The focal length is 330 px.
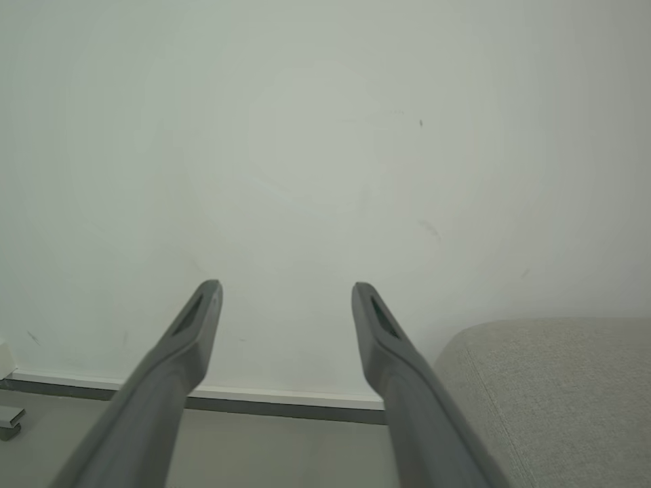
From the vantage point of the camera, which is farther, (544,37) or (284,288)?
(284,288)

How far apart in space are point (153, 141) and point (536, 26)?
597 millimetres

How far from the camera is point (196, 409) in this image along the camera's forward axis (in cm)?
74.3

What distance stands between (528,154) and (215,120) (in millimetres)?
489

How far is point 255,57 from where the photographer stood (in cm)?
51.1

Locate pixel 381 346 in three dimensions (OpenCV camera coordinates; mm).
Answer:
(14, 26, 82)

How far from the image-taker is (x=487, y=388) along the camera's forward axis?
37.2cm

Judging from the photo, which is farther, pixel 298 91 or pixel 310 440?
pixel 310 440

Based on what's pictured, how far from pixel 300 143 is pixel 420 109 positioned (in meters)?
0.186

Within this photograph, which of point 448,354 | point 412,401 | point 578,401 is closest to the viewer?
point 412,401

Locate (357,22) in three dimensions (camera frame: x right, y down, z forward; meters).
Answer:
(0.043, -0.312, 0.489)

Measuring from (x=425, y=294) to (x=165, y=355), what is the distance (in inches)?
22.98

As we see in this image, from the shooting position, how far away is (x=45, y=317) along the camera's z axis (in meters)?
0.697

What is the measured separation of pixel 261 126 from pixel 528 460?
0.539 metres

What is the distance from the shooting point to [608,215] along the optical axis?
54.3 centimetres

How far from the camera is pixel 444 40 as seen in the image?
489mm

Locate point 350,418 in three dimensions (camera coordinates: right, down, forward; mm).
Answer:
(56, 391, 712)

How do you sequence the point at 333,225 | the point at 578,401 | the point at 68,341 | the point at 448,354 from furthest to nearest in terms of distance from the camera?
the point at 68,341 > the point at 333,225 > the point at 448,354 > the point at 578,401

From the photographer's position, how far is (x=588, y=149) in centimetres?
51.5

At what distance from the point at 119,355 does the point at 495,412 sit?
770 millimetres

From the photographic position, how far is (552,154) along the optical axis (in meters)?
0.523

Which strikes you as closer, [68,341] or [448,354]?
[448,354]

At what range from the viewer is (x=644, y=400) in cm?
29.7
